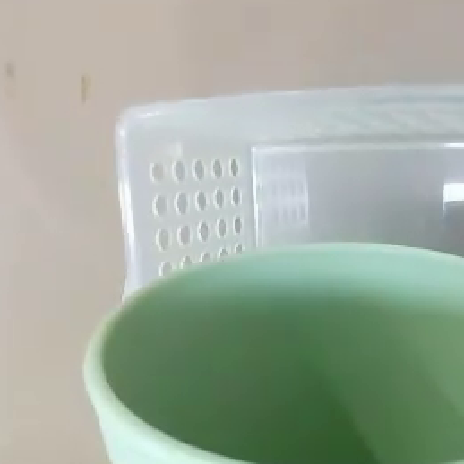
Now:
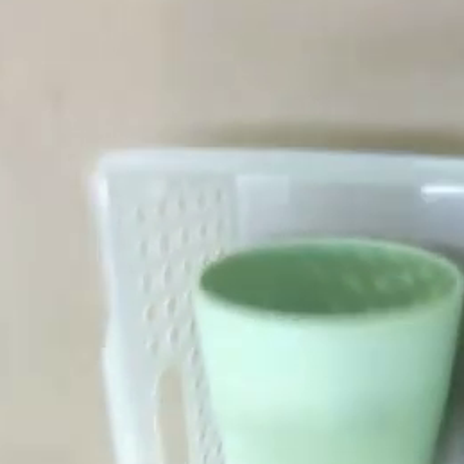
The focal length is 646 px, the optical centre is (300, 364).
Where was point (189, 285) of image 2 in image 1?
[204, 249]
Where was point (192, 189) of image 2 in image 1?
[209, 155]
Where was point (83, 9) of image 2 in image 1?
[108, 6]
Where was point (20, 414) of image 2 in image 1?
[41, 408]
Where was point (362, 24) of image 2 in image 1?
[367, 2]
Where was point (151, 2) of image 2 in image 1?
out of view
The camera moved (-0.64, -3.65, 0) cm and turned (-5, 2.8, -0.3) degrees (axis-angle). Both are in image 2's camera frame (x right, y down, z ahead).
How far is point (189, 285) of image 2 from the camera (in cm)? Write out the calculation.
In image 1: (204, 249)
Lens distortion: small
Corrected for the turn = (204, 249) rotated by (5, -2.8, 0.3) degrees = (170, 188)
Parallax in y = 188 - 285 = -97 px
Pixels from centre = 188 - 364 = -176 px
Depth = (focal length * move down - pixels from centre * move ahead) / parallax = (646 * (-3.65) - (-176) * 0) / (-97) = (-2357.9 - 0) / (-97) = -2357.9 / (-97) = 24.3 cm
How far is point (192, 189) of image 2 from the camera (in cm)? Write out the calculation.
In image 1: (209, 155)
Lens distortion: too large to triangulate
Estimated depth ≈ 22.9 cm
